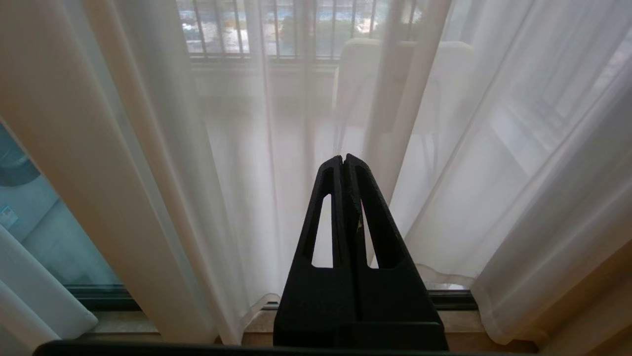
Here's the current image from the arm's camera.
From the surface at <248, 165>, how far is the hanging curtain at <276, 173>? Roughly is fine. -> 6 centimeters
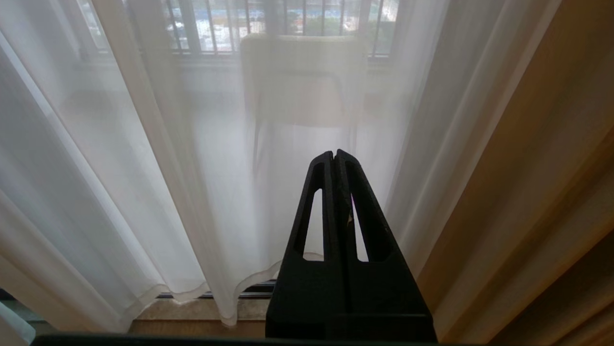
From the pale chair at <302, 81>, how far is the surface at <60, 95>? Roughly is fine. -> 42 centimeters
